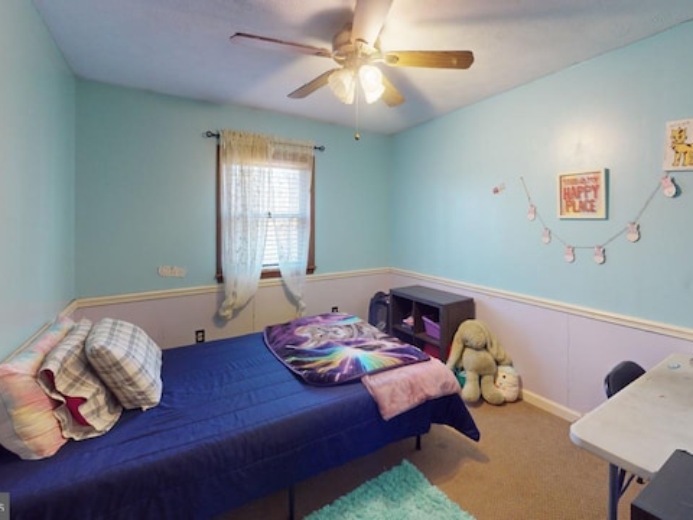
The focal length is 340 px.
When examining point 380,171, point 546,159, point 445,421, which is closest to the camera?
point 445,421

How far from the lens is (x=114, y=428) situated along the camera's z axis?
1.56 m

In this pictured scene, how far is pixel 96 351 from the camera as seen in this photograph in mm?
1606

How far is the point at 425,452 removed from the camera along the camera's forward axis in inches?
79.6

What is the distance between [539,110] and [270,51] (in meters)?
1.87

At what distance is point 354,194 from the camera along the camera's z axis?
3838mm

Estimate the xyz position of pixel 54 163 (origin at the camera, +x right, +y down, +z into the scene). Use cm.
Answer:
(-170, -57, 225)

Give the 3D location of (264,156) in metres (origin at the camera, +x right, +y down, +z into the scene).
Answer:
(-0.73, -0.96, 3.28)

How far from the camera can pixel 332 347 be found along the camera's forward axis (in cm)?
226

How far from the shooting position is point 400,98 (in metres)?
2.12

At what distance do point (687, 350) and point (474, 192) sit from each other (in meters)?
1.82

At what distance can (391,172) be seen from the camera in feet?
13.2

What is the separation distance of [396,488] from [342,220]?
2.64 metres

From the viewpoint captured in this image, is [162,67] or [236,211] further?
[236,211]

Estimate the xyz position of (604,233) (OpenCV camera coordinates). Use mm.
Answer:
(1658, -172, 1995)

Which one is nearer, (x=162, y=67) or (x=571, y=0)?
(x=571, y=0)

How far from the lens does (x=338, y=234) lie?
3.80 meters

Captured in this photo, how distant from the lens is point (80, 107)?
2739 mm

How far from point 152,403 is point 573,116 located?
2941 mm

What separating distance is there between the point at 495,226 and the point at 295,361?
6.21 feet

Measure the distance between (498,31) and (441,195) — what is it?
1644 millimetres

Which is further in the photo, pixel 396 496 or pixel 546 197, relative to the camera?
pixel 546 197

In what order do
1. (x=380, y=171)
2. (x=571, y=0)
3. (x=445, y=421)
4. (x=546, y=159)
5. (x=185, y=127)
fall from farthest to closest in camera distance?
1. (x=380, y=171)
2. (x=185, y=127)
3. (x=546, y=159)
4. (x=445, y=421)
5. (x=571, y=0)
